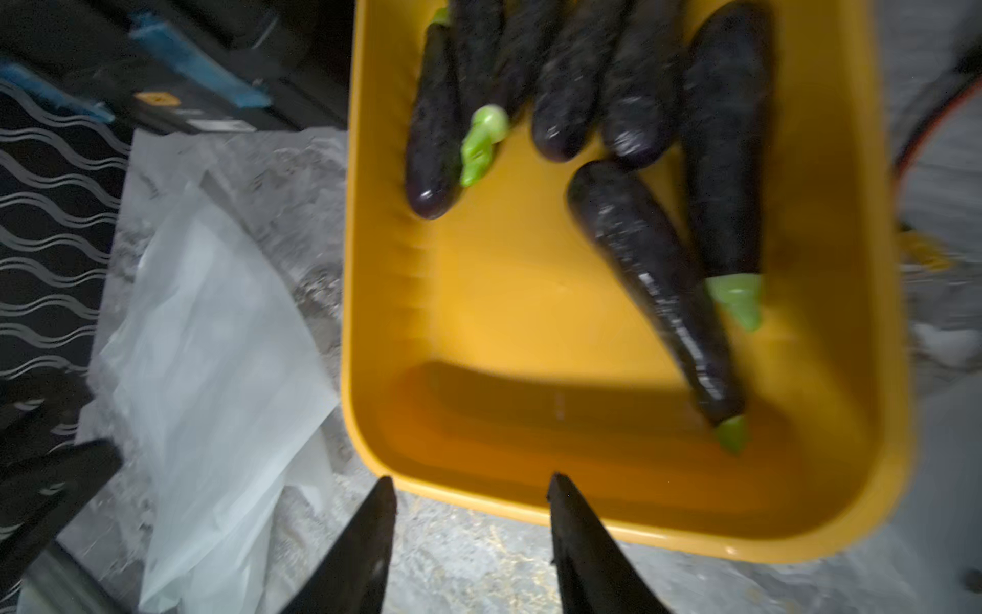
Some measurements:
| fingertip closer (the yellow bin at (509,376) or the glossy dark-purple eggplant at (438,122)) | yellow bin |
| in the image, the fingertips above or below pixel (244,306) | below |
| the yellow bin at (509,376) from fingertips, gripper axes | right: 0.022 m; down: 0.062 m; forward: 0.129 m |
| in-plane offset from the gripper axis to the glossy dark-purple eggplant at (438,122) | left: 0.028 m; up: 0.085 m |
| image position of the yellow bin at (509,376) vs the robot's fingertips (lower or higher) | higher |
